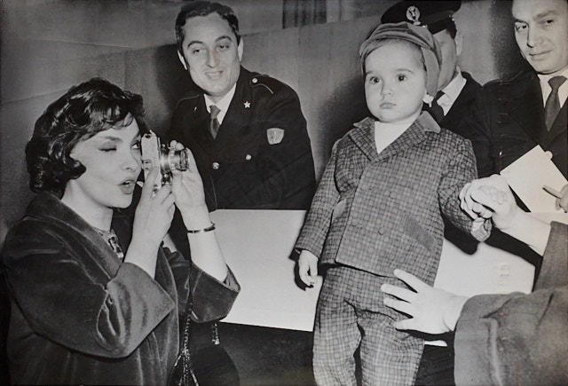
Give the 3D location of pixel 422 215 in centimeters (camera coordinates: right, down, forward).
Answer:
(39, 6, 166)

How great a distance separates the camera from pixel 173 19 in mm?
1976

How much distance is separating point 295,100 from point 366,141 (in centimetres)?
29

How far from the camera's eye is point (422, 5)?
1.78 metres

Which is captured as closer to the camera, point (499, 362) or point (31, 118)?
point (499, 362)

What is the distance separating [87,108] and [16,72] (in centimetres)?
34

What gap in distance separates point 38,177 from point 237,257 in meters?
0.70

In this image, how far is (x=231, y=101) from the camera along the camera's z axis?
1.94 metres

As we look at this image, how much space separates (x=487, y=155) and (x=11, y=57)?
5.26 feet

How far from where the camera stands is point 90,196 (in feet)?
6.10

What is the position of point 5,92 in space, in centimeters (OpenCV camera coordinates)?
(-95, -34, 202)

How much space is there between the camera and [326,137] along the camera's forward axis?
6.07ft

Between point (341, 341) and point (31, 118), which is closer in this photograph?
point (341, 341)

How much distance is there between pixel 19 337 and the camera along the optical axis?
1831 millimetres

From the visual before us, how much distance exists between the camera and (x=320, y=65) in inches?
73.2

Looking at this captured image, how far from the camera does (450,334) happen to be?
166 centimetres

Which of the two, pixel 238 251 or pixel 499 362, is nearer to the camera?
pixel 499 362

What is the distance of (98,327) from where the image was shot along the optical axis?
171 cm

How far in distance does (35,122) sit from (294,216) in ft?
3.04

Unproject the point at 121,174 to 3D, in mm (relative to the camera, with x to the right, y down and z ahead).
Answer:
(-514, -59, 1857)

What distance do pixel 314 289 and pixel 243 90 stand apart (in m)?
0.68
